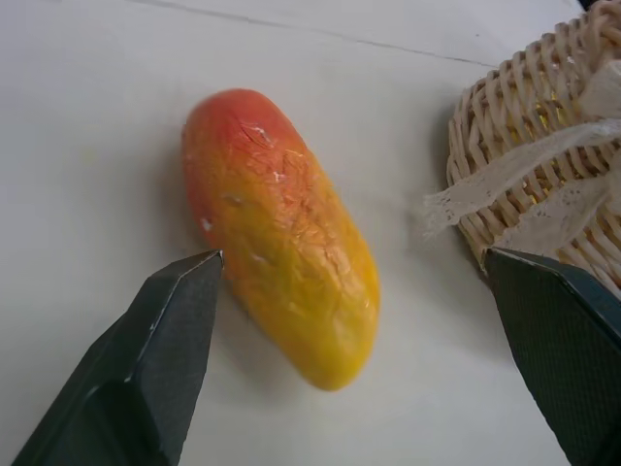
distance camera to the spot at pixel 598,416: 0.06 m
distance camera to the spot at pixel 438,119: 0.25 m
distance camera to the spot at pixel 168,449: 0.07 m
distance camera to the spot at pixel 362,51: 0.25 m
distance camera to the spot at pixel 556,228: 0.18 m
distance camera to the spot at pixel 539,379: 0.08 m
